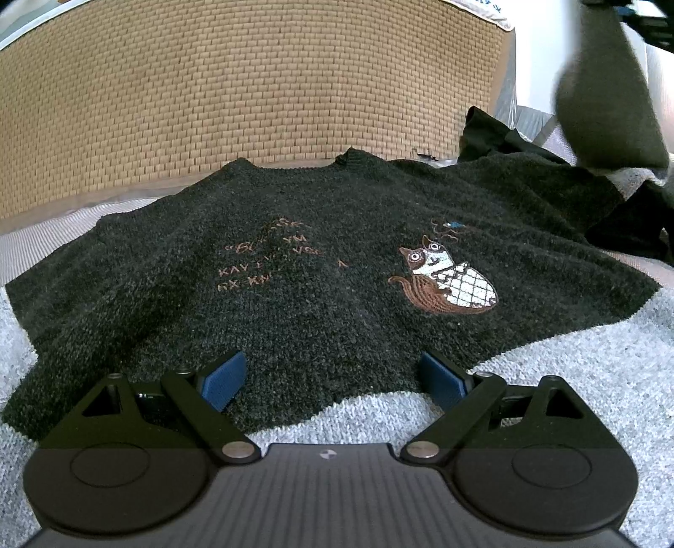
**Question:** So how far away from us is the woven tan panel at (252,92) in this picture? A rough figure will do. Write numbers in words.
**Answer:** forty-one centimetres

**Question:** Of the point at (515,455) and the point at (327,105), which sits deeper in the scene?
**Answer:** the point at (327,105)

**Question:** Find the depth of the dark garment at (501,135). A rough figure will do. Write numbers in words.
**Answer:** forty-nine centimetres

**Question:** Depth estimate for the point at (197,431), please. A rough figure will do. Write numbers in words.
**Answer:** seven centimetres

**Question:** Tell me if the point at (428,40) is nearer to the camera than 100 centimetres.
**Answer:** yes

